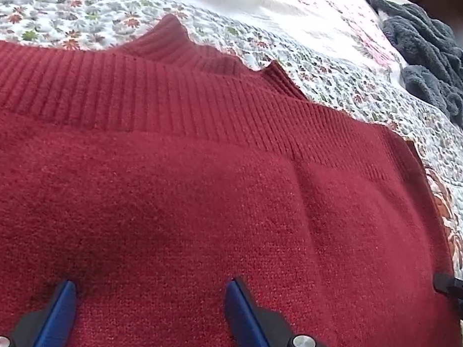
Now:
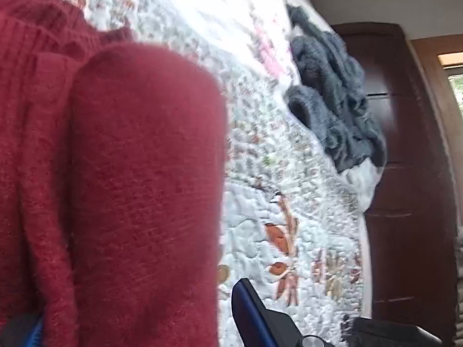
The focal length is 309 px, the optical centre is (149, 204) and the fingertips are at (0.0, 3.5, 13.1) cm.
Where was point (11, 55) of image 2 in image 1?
[228, 98]
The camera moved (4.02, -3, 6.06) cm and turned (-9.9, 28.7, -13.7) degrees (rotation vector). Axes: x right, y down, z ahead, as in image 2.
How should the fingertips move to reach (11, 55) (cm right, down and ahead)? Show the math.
In image 1: (228, 98)
Lens distortion: too large to triangulate
Depth by eye: about 12.3 cm
Right of the camera: about -6.6 cm
Down from the camera: about -7.1 cm
From the fingertips = (right, down, depth) - fingertips = (-6.6, -7.1, 12.3) - (0.0, 3.5, 13.1) = (-6.6, -10.6, -0.8) cm
Between the fingers? no
